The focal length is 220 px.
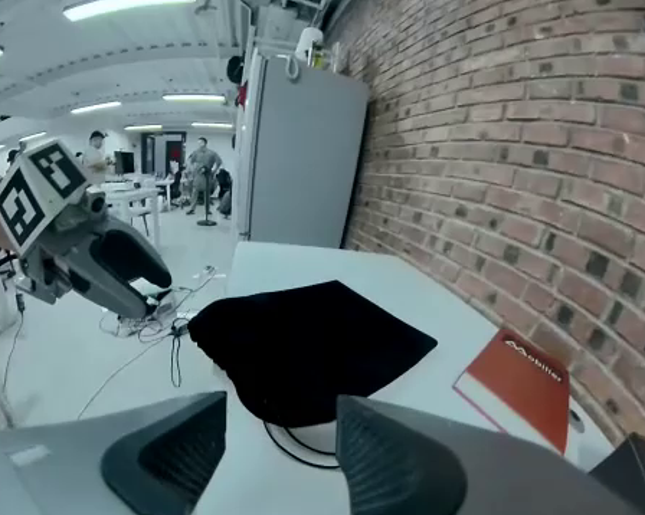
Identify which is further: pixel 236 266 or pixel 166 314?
pixel 166 314

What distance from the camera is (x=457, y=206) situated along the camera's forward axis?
2.028 feet

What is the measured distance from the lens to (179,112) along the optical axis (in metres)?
3.647

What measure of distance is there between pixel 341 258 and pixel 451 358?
1.443 ft

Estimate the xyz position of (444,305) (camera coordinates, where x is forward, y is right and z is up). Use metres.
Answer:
(0.506, 0.302, -0.110)

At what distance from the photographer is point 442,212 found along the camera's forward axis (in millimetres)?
668

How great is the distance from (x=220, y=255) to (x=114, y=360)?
5.837 ft

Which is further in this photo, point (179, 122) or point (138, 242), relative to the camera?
point (179, 122)

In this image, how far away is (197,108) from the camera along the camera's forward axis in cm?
368.1

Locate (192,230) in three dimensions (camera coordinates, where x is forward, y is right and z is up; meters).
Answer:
(3.182, -2.110, 0.497)

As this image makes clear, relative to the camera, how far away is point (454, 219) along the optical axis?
62.5 centimetres

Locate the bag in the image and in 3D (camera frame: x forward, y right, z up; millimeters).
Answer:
(305,341), at (266, -19, -109)

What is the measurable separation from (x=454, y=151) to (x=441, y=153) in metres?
0.054

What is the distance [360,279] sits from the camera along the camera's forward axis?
54.7 centimetres

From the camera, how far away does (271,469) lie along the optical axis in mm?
117

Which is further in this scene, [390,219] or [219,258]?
[219,258]

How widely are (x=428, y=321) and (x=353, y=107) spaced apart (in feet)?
3.241

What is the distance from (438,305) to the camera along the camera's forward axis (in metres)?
0.497
